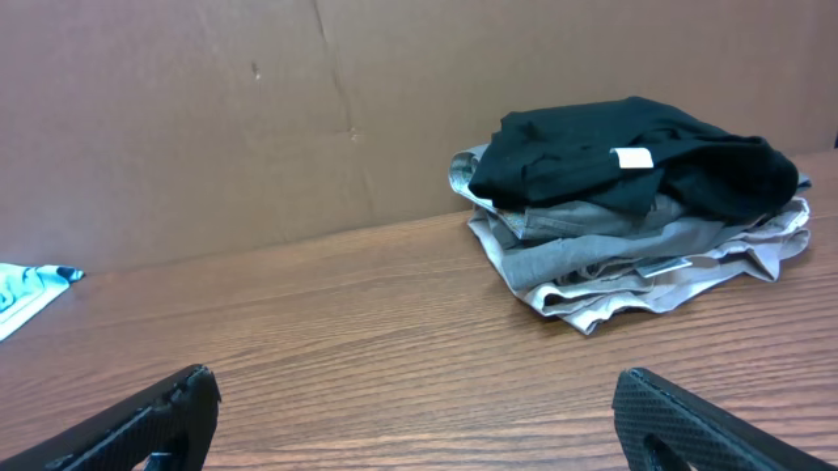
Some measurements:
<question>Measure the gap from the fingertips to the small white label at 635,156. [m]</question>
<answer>0.337</answer>
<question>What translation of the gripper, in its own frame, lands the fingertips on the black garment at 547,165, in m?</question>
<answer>right 0.113 / down 0.028 / forward 0.288</answer>
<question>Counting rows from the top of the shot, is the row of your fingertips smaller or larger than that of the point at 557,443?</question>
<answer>Smaller</answer>
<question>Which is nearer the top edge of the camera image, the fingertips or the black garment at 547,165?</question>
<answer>The black garment at 547,165</answer>
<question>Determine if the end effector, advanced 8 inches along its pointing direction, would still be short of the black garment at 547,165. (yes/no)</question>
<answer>Yes</answer>
